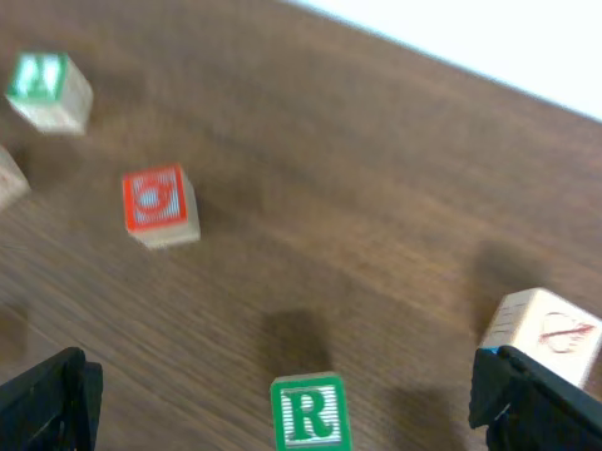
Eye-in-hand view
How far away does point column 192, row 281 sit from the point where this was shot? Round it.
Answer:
0.21 m
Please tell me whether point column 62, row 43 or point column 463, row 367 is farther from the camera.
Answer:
point column 62, row 43
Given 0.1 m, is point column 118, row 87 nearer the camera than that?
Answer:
no
